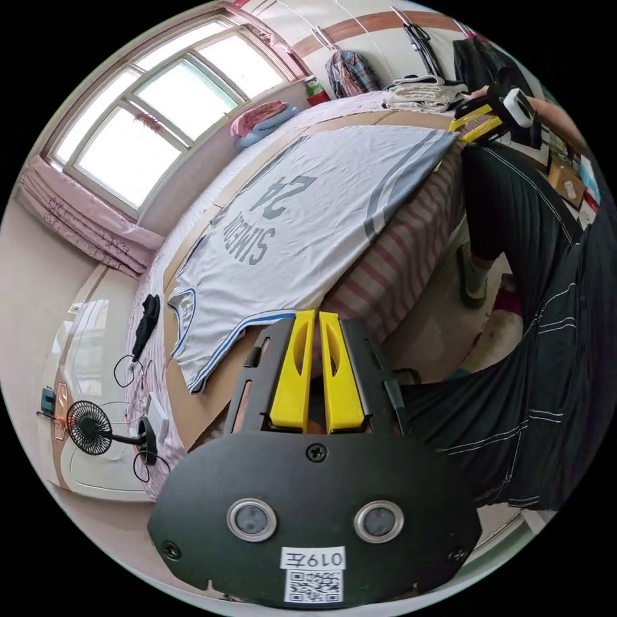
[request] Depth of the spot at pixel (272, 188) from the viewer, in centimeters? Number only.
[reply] 58.2
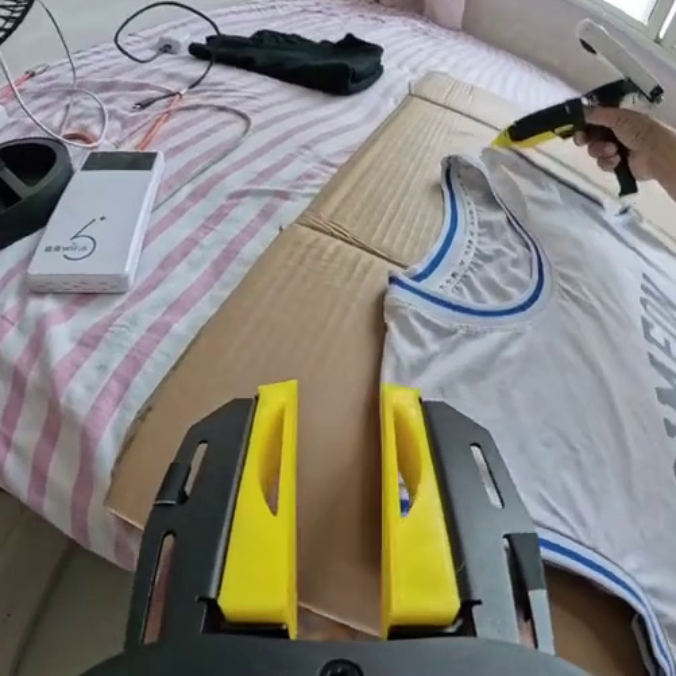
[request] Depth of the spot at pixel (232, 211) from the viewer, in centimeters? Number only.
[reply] 43.2
